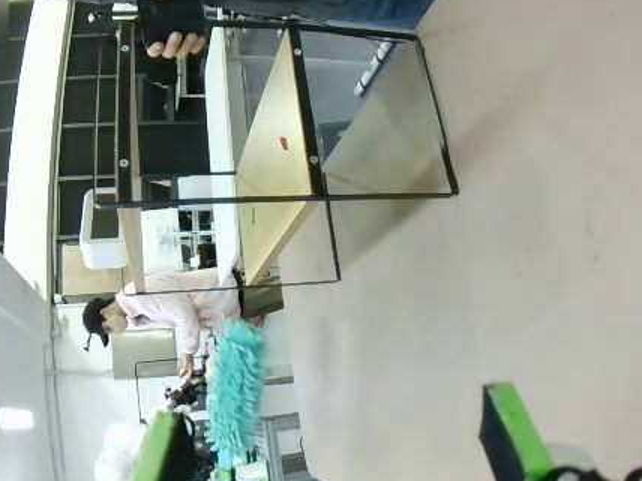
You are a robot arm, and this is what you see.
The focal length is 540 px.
**Guess how far the point at x=3, y=282 is from the lens.
A) 992 cm B) 389 cm C) 621 cm**
B)

**From where the camera stands, is the point at x=590, y=370 or the point at x=534, y=227 closer?
A) the point at x=534, y=227 B) the point at x=590, y=370**
B)

**From the camera, how far is the point at x=414, y=297?
A) 42 cm B) 66 cm C) 103 cm**
B)

**Looking at this photo, what's the depth of the point at x=423, y=90?
A) 34 cm B) 196 cm C) 61 cm D) 109 cm**
C)

**Judging by depth only, is the point at x=2, y=471 nearer to the viewer than the point at x=629, y=2?
A) No B) Yes**
A)

**What's the 3D distance the point at x=2, y=471 to the point at x=423, y=90?
A) 409 cm B) 662 cm**
A)

**If you stretched a string from the point at x=590, y=370 straight to the point at x=629, y=2, how long would it be?
A) 28 cm B) 110 cm C) 55 cm**
A)

